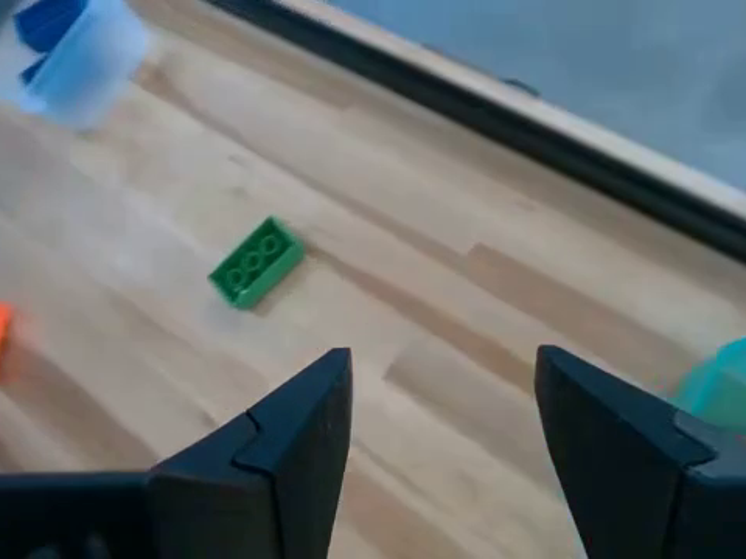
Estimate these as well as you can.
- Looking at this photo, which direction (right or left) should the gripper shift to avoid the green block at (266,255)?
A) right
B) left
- A
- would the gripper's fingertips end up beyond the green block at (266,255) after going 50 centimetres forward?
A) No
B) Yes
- B
